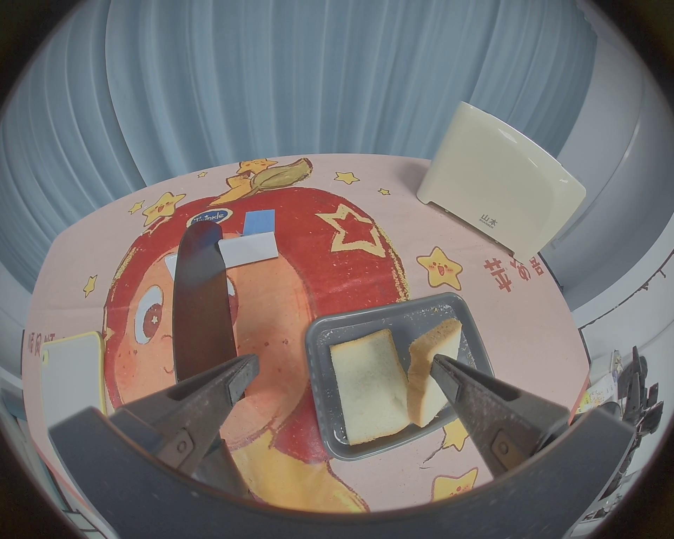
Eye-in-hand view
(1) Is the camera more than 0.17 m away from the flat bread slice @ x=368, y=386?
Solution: no
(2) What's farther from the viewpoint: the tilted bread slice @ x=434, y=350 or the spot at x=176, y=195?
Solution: spot at x=176, y=195
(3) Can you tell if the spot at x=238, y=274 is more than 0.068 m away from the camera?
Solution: yes
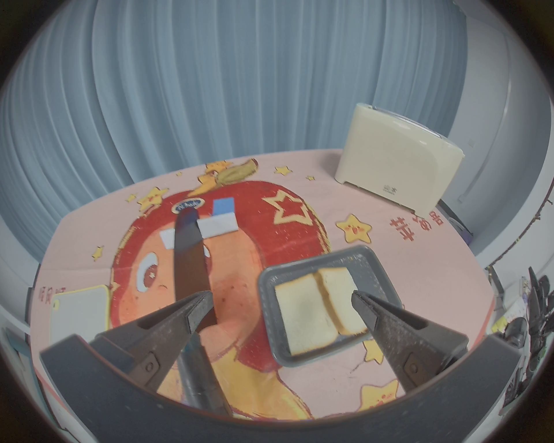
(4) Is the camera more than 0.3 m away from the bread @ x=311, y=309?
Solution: no
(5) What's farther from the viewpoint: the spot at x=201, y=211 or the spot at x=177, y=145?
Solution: spot at x=177, y=145
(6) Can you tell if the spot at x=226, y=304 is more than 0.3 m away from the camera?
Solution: no
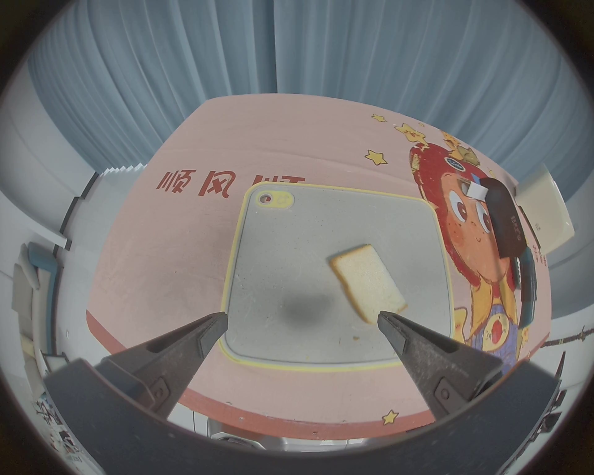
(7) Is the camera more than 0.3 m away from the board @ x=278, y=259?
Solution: no
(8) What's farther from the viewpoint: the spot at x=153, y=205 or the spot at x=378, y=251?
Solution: spot at x=153, y=205
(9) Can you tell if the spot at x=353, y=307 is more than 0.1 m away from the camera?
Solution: yes
